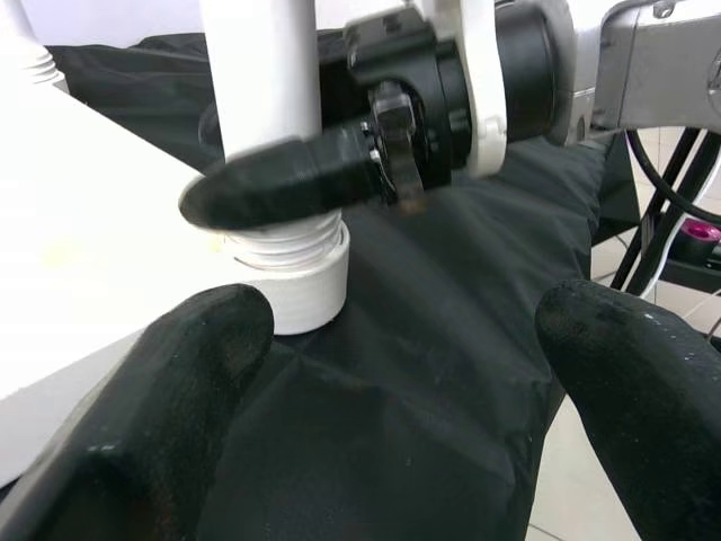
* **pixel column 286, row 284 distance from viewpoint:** 18.1 centimeters
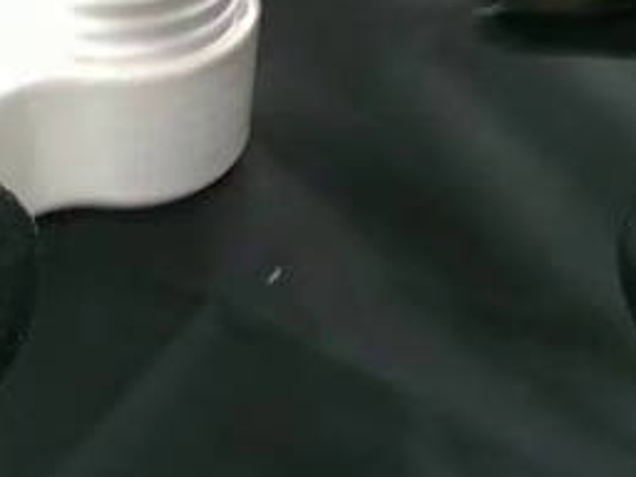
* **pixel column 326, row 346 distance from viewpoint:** 19.3 centimeters
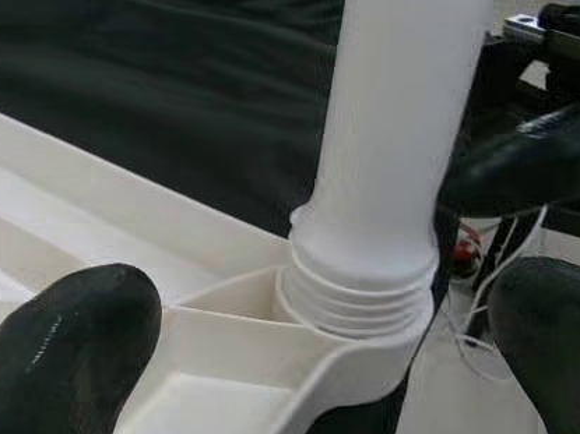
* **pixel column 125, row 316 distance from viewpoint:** 8.5 centimeters
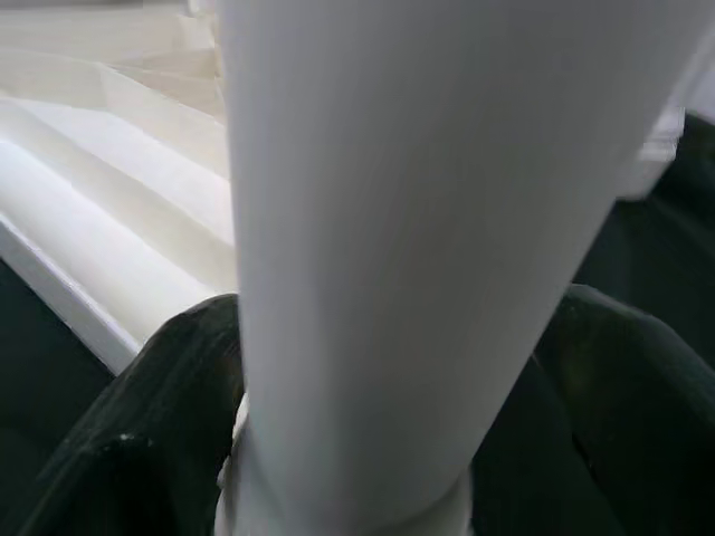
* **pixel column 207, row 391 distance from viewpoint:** 6.4 centimeters
